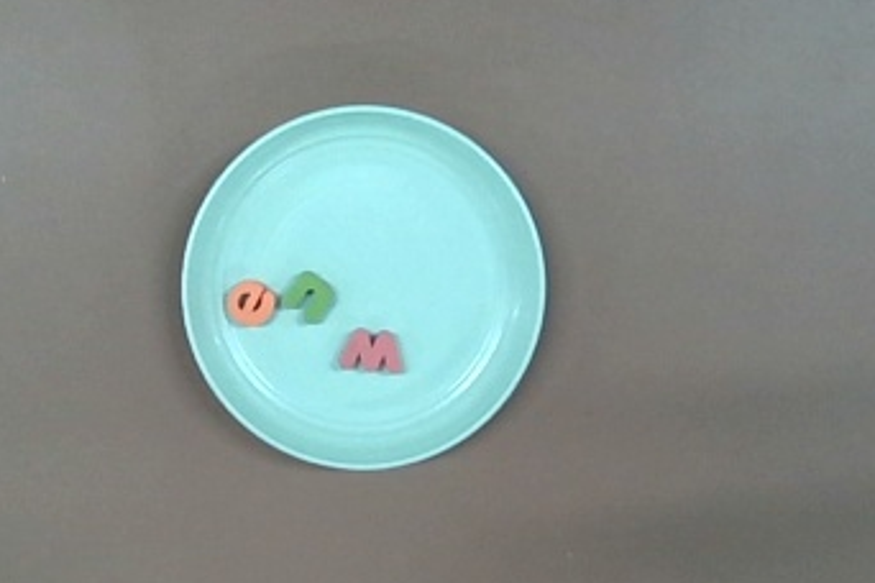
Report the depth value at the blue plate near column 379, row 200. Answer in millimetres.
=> 550
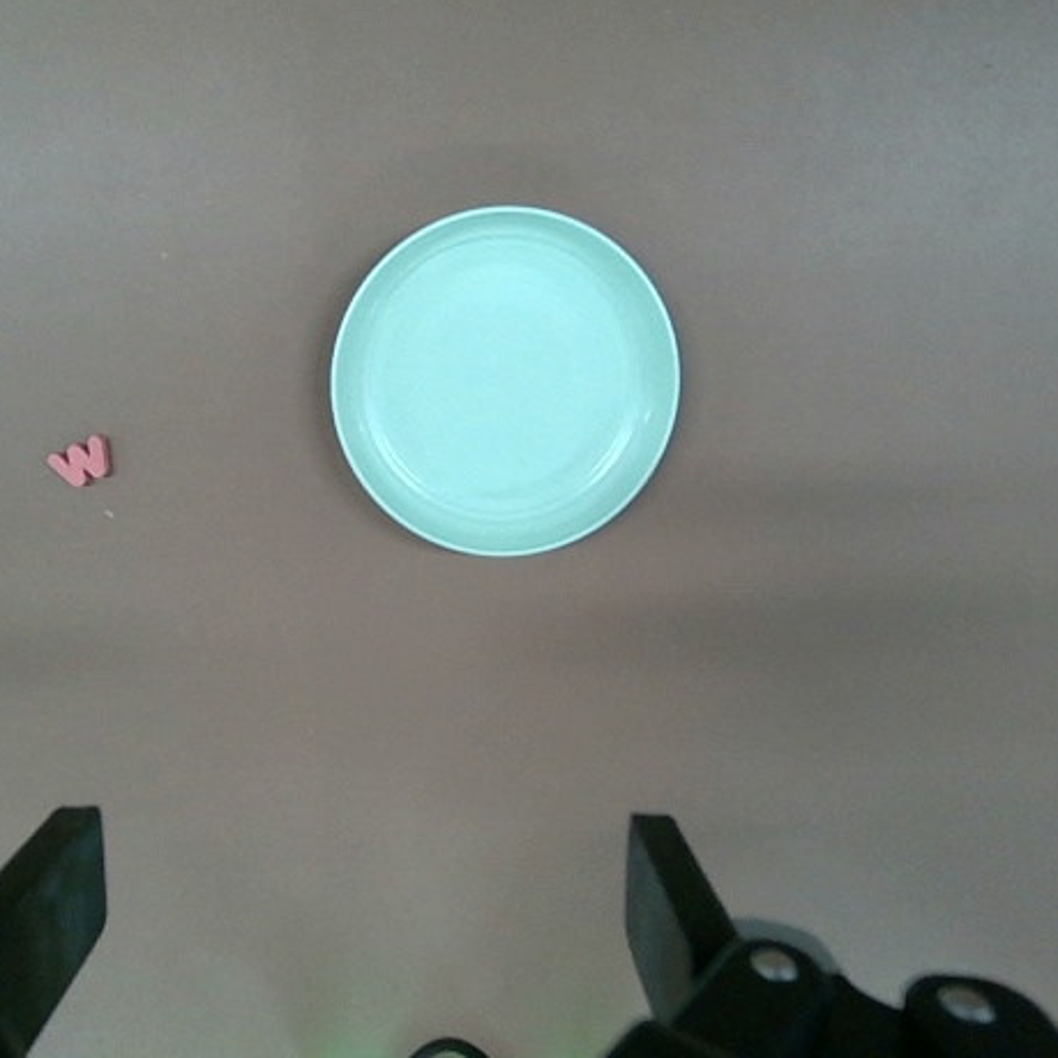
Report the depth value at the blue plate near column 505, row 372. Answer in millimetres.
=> 525
